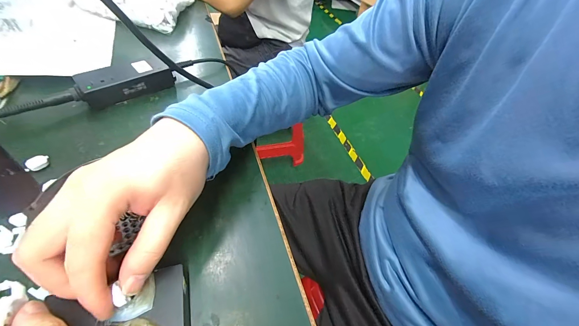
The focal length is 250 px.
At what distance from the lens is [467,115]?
0.224 metres

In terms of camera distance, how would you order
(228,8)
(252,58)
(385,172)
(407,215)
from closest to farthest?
(407,215) < (228,8) < (252,58) < (385,172)

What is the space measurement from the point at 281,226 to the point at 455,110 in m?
0.201

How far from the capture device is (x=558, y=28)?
157mm

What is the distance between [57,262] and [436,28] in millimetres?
336

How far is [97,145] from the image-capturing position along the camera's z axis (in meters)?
0.299

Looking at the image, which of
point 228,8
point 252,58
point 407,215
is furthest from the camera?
point 252,58

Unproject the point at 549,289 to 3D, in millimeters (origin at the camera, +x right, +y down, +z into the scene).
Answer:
(192, 94, 185)

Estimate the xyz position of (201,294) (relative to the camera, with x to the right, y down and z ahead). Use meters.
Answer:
(-0.072, 0.108, 0.205)

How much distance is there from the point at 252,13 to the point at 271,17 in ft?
0.199

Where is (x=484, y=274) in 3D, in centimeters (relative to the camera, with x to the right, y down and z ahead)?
(17.3, 9.9, 22.3)

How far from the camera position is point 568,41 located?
15.3 cm

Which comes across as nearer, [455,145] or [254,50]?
[455,145]

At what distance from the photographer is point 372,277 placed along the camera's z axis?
1.150 feet

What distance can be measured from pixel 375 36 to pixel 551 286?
0.260 metres

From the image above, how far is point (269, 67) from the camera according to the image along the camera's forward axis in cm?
30.6

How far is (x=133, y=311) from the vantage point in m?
0.172

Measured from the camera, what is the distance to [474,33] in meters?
0.200

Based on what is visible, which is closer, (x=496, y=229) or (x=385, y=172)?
(x=496, y=229)

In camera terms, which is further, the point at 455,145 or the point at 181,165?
the point at 455,145

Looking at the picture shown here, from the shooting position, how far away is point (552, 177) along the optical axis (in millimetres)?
165

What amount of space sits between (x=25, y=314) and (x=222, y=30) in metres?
0.948

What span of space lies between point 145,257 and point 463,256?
0.917 ft
